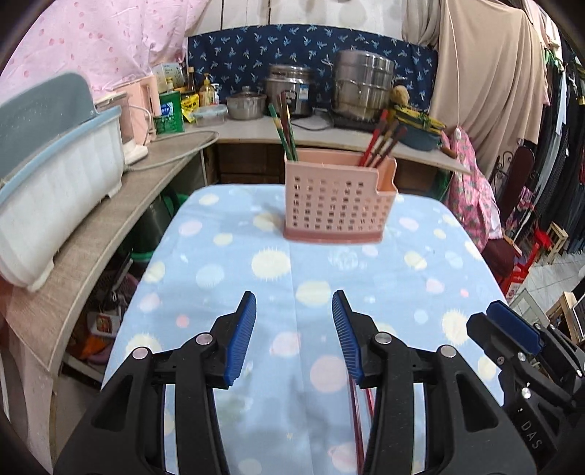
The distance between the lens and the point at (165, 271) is 0.327m.
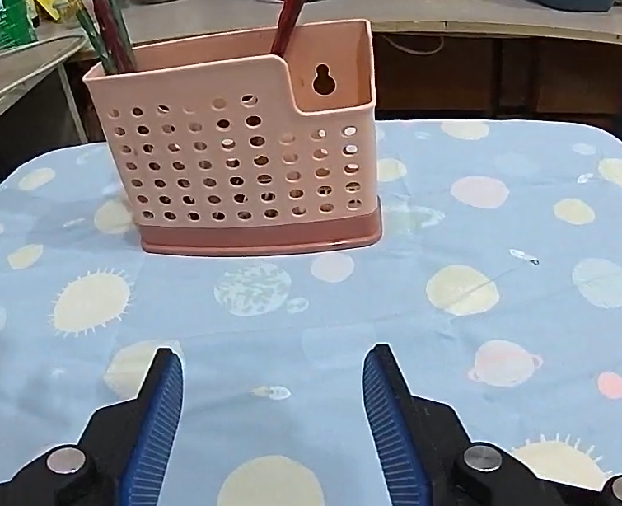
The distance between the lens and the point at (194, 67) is 0.281m.
